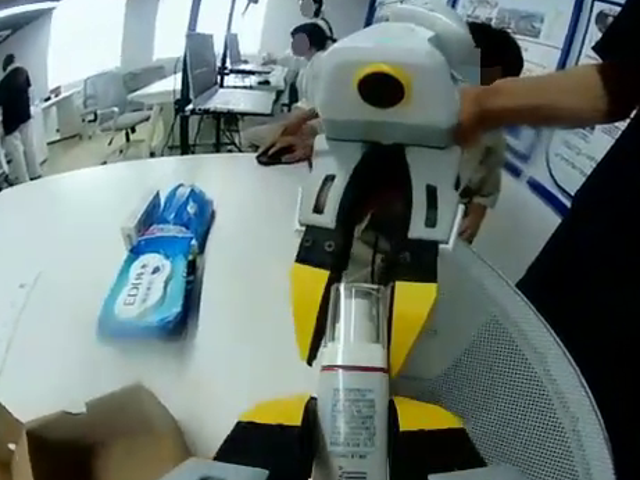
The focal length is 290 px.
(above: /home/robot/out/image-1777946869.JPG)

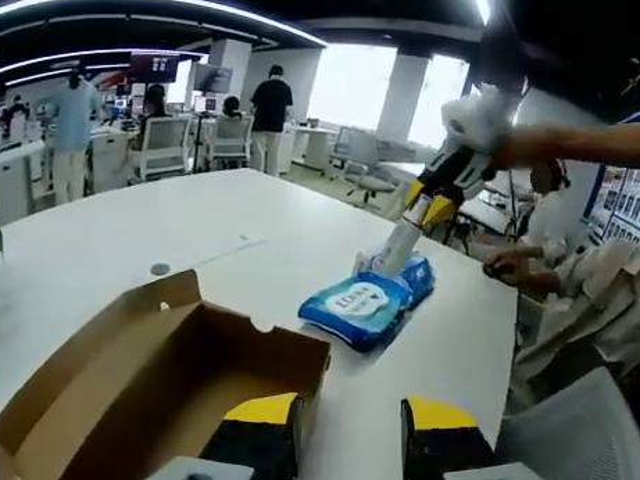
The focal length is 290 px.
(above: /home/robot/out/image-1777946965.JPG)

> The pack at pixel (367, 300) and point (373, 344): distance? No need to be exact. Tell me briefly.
Estimated: 73 mm.
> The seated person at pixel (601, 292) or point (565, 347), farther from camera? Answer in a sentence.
Point (565, 347) sits farther back.
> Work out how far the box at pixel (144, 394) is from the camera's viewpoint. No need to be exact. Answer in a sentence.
That's 207 mm.
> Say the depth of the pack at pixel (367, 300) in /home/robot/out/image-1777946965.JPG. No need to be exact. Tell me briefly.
Roughly 439 mm from the viewpoint.
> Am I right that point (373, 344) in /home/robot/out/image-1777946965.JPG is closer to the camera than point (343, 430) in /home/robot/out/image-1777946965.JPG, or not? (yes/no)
no
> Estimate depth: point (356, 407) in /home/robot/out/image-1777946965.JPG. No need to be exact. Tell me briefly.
Approximately 305 mm.
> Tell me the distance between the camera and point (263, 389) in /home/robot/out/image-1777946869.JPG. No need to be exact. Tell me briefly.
285 mm, roughly.
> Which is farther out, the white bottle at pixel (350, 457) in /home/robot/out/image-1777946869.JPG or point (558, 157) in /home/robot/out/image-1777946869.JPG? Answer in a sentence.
Point (558, 157) in /home/robot/out/image-1777946869.JPG is deeper.
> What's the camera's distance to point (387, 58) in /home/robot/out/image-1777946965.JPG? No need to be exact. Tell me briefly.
Roughly 3957 mm.
